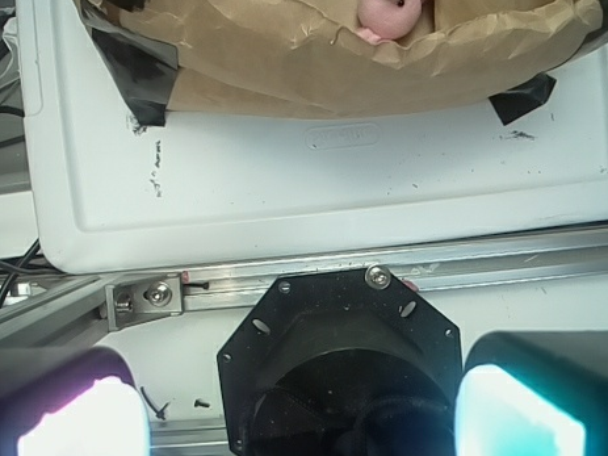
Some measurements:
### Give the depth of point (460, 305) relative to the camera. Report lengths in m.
approx. 0.303 m

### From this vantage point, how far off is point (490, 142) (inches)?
approx. 11.1 in

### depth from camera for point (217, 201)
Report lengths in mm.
approx. 291 mm

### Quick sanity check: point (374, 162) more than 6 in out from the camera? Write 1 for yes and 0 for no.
1

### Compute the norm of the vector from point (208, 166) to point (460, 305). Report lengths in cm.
approx. 19.8 cm

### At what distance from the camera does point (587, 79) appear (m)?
approx. 0.280 m

